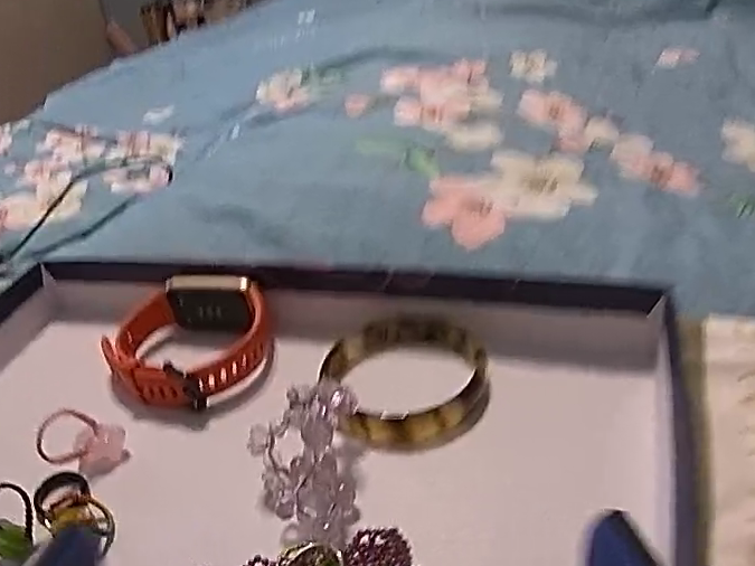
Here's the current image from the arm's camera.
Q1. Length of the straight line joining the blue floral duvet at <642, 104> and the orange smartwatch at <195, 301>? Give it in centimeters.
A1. Between the blue floral duvet at <642, 104> and the orange smartwatch at <195, 301>, the distance is 66.6 centimeters.

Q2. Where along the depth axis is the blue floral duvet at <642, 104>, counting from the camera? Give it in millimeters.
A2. Relative to the camera, the blue floral duvet at <642, 104> sits at a depth of 731 millimeters.

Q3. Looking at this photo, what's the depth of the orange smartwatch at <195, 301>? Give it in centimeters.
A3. Along the camera's viewing axis, the orange smartwatch at <195, 301> is 29.7 centimeters out.

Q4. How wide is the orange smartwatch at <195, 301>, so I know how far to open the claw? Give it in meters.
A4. In reality, the orange smartwatch at <195, 301> is 0.068 meters wide.

